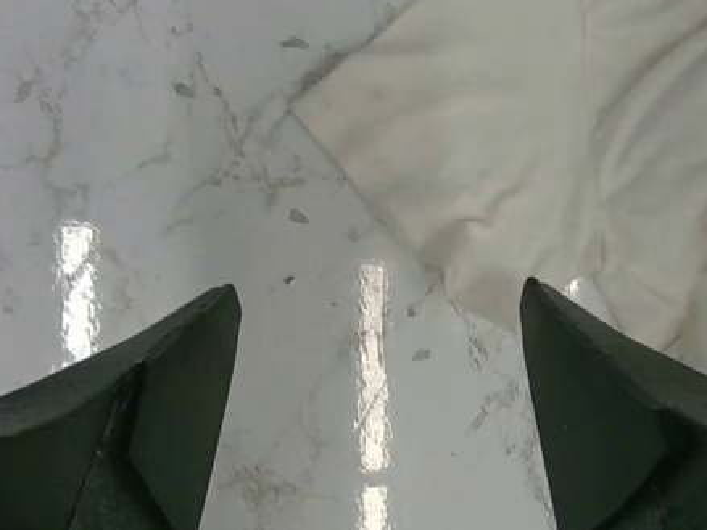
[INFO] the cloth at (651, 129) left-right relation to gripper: right
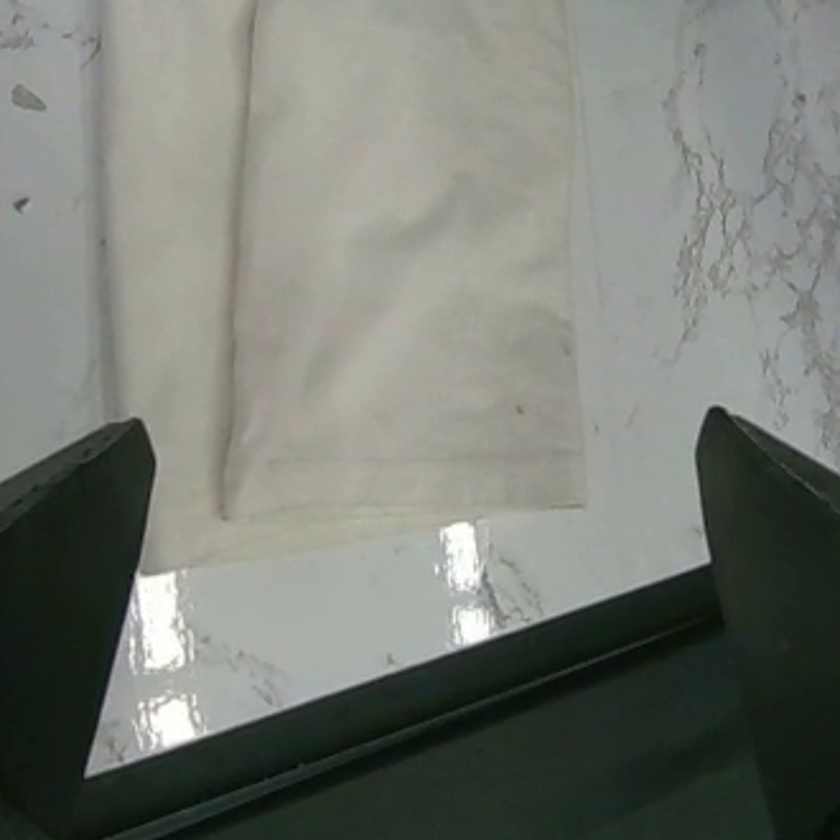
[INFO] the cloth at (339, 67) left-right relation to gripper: left
